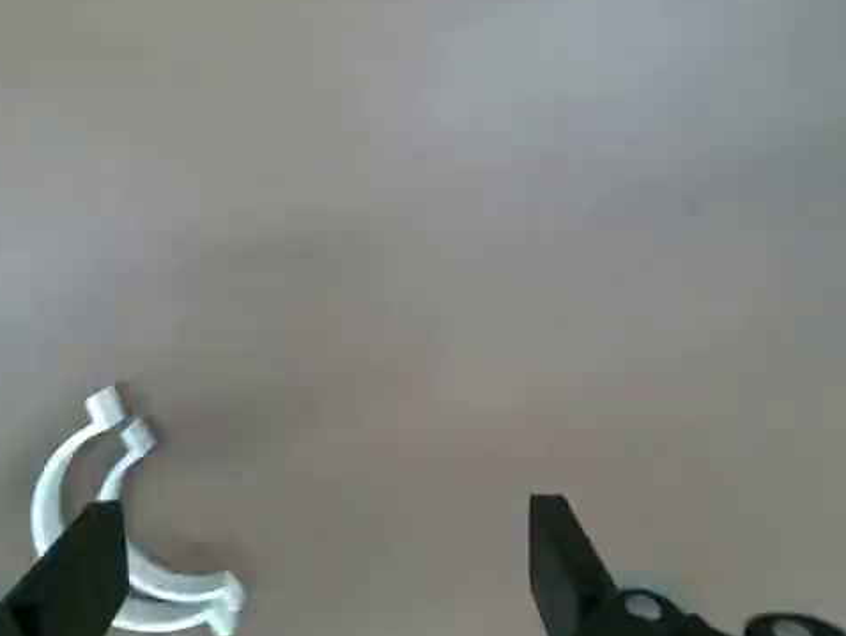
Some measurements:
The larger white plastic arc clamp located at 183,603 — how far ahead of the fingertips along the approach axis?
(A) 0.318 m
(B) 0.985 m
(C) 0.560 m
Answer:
A
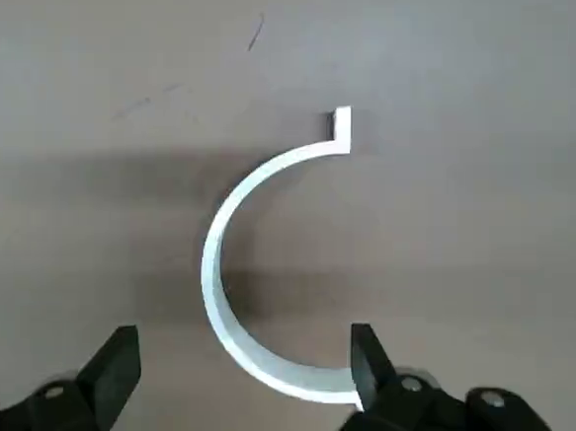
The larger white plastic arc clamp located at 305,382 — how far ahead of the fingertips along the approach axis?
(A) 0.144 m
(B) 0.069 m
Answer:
B
